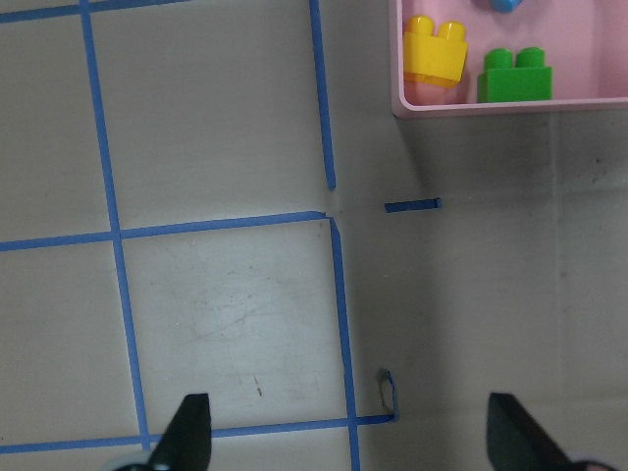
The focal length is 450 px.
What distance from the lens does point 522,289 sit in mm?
501

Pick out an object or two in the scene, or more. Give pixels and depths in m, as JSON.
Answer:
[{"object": "yellow block", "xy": [437, 54], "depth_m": 0.447}, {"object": "green block", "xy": [514, 76], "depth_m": 0.446}]

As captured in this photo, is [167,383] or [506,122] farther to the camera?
[167,383]

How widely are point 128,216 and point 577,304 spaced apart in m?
0.505

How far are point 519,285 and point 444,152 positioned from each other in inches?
6.62

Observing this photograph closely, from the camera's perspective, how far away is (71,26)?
1.574 feet

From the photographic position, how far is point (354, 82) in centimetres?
48.2

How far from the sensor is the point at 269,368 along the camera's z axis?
0.514 m

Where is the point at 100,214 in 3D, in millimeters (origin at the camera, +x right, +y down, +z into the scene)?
(-237, -25, 499)

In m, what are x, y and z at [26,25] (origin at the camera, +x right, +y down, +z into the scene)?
(-0.309, -0.226, 0.480)

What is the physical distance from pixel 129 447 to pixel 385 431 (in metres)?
0.296

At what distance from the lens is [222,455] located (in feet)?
1.724

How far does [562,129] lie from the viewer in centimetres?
48.4

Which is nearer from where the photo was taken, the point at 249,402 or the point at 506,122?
the point at 506,122

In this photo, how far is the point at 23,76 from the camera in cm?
48.6

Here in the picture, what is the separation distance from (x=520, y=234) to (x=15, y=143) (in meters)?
0.558

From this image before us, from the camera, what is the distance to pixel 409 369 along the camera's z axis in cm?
51.2
